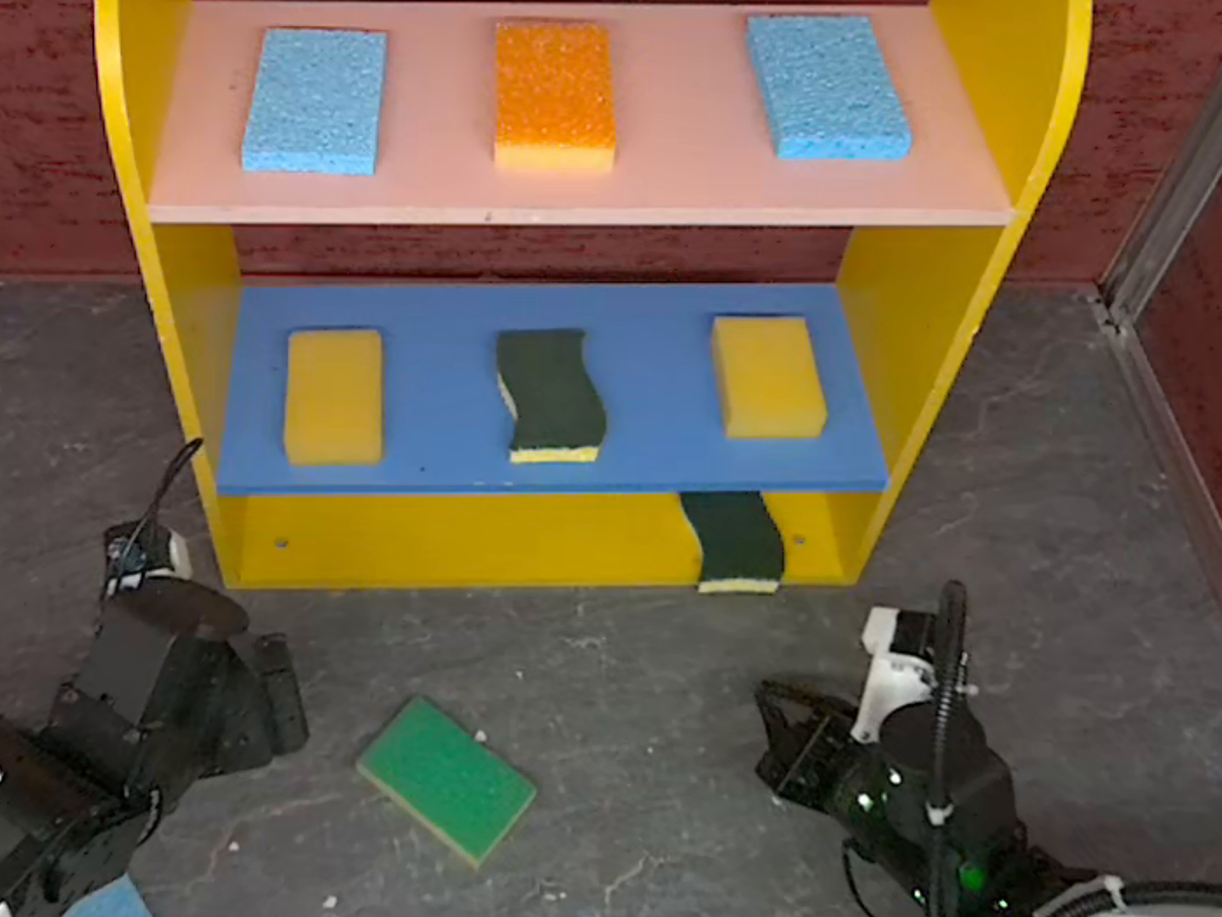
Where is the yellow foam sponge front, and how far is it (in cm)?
(772, 386), 93.8 cm
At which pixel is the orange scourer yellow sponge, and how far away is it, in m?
(554, 77), 0.753 m
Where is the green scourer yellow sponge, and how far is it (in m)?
(444, 772), 0.908 m
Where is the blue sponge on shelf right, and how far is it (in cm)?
(826, 89), 75.8 cm
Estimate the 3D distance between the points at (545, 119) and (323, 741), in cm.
49.4
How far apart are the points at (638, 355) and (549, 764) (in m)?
0.314
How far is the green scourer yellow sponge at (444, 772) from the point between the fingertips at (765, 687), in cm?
23.8
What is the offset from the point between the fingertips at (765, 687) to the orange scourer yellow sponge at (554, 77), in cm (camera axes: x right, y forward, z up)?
-16.2, -15.2, 39.7
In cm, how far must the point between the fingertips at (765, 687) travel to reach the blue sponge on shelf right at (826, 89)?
41.8
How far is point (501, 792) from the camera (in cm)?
90.1
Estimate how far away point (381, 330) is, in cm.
97.5
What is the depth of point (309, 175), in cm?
71.8
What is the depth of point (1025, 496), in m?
1.091
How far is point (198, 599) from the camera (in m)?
0.623
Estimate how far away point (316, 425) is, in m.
0.924
